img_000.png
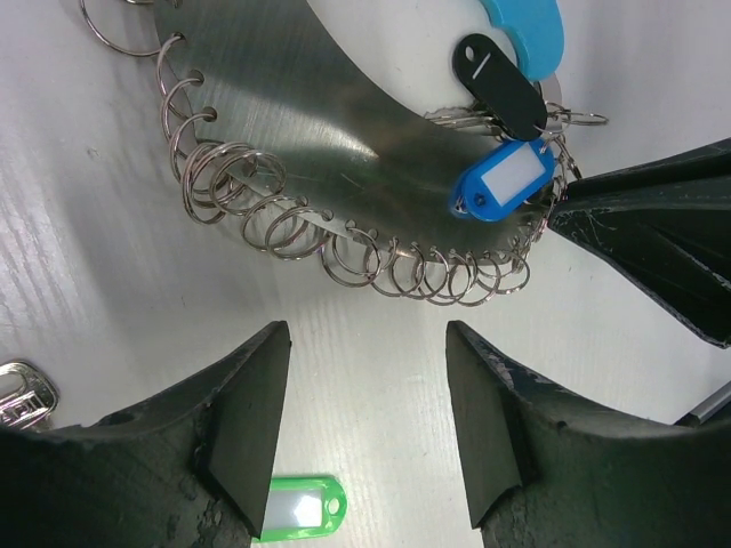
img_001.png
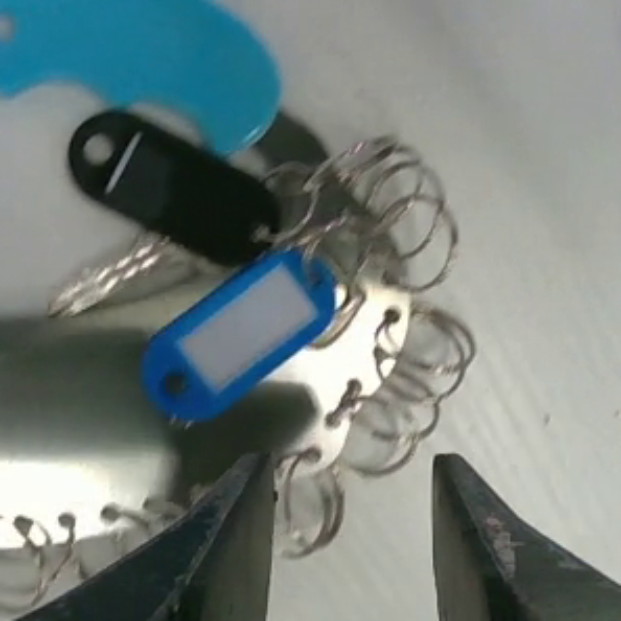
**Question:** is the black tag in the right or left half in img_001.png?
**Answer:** Left.

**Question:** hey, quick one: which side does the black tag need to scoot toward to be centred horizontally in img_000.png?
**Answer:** Left.

